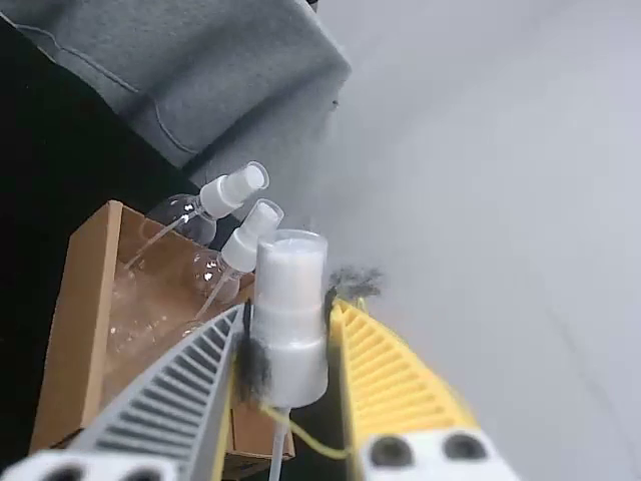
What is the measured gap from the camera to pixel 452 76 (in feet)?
2.658

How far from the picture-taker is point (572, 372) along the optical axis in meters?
0.643

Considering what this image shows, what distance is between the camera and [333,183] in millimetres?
967

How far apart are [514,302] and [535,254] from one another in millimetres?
80

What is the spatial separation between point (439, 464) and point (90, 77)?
540mm

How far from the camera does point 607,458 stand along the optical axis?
598mm

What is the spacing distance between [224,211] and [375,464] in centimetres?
23.5

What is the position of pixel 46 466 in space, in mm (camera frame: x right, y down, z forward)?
(-39, 34, 68)

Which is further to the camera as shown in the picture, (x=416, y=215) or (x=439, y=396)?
(x=416, y=215)

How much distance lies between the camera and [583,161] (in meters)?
0.674

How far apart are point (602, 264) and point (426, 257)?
26.1cm

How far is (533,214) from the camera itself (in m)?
0.706

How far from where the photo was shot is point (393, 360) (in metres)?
0.102

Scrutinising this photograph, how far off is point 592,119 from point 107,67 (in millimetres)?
660

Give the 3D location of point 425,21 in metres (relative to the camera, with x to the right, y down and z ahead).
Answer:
(0.216, -0.401, 0.847)

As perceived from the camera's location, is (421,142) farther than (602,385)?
Yes

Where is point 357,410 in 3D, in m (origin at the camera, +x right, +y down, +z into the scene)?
(0.010, 0.034, 0.091)

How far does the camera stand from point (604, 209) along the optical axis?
64.7 cm

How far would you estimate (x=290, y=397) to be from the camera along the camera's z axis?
12.3cm

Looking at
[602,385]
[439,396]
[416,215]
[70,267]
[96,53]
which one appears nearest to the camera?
[439,396]

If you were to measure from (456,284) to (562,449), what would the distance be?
10.78 inches

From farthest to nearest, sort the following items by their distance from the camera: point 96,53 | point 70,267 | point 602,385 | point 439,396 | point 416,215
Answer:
point 416,215 → point 602,385 → point 96,53 → point 70,267 → point 439,396

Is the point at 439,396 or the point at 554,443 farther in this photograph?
the point at 554,443
